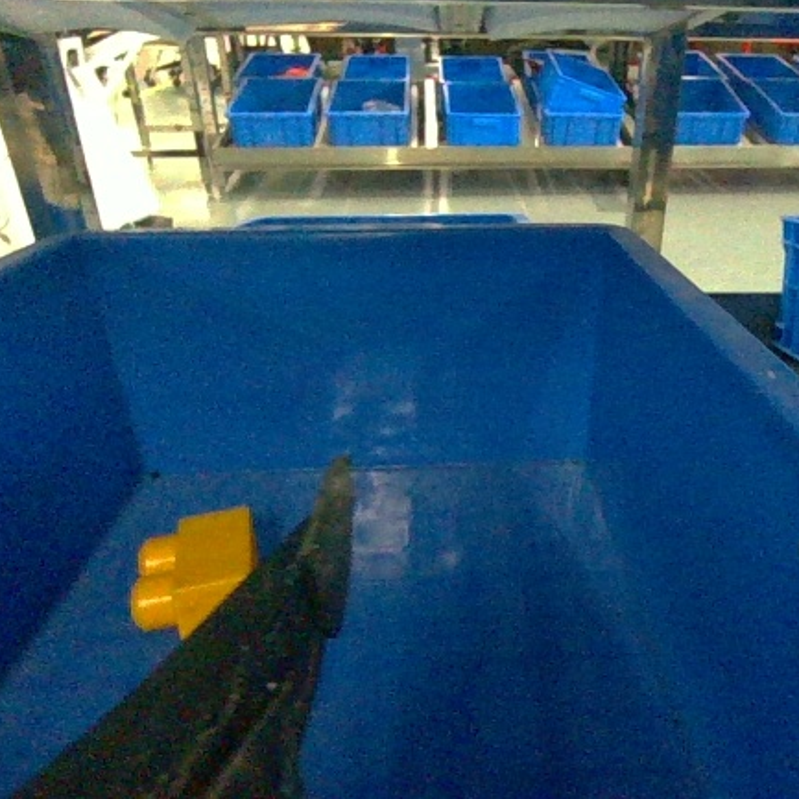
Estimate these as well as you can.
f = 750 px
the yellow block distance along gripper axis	7.4 inches
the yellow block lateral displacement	Left: 6.3 inches
